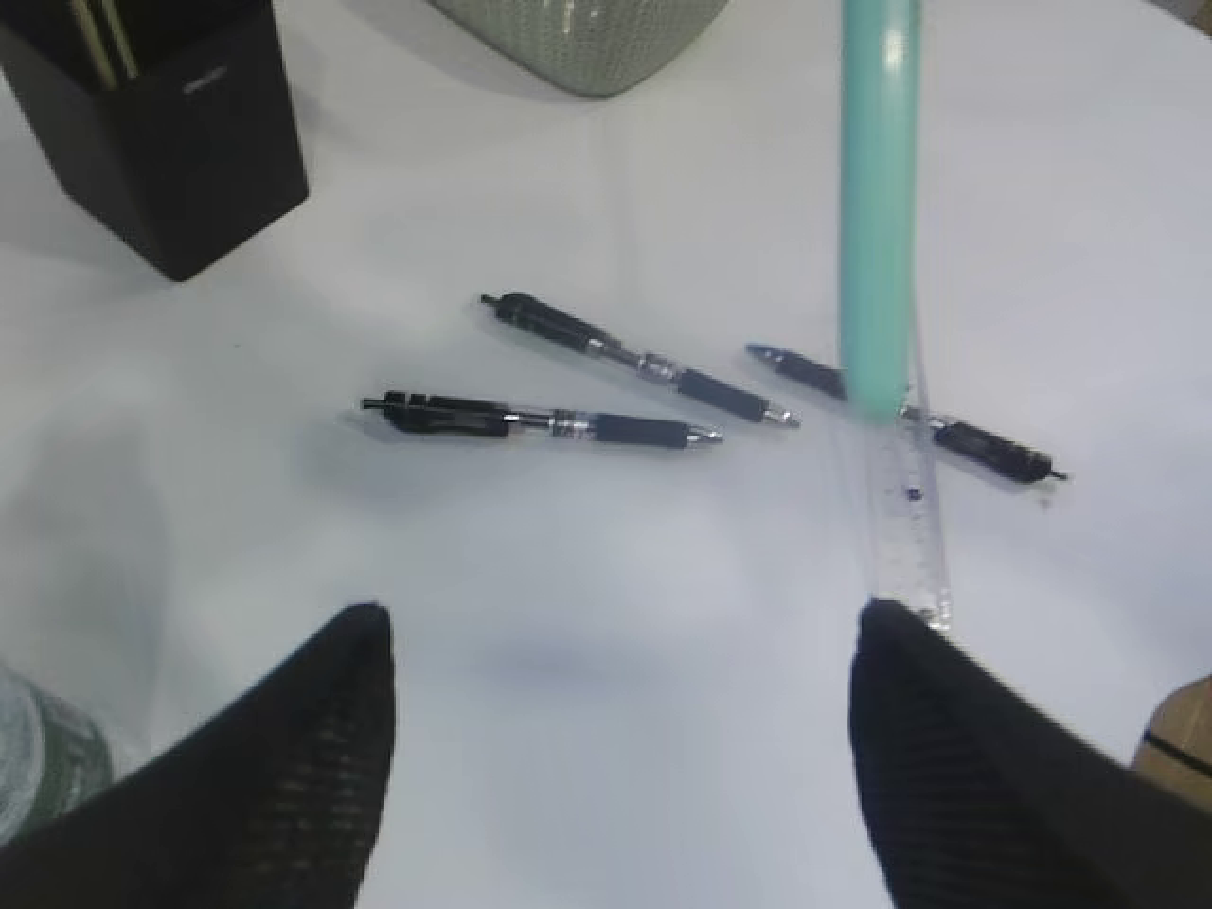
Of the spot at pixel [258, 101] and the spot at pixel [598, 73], the spot at pixel [258, 101] is higher.
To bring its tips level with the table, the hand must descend 21.6 cm.
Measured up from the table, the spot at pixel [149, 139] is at 7.4 cm.
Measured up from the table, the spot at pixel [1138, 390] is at 0.0 cm.
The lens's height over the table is 33.5 cm.
